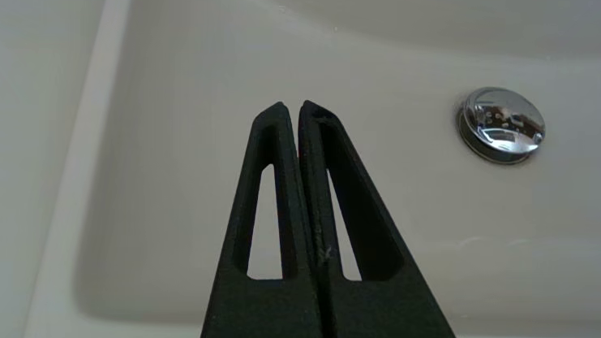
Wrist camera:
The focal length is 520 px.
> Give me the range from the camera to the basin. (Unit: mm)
463
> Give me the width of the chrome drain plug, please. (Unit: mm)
70
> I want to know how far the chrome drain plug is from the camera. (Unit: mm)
424
